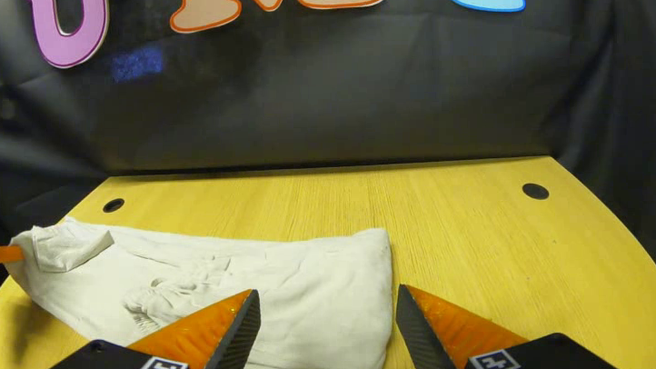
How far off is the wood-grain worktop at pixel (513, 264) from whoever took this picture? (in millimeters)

316

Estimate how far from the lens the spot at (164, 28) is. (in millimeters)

350

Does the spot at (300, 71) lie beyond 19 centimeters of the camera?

yes

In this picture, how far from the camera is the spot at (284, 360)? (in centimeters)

20.7

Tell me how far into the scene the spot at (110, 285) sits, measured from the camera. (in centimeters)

28.0

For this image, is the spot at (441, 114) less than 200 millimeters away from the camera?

no

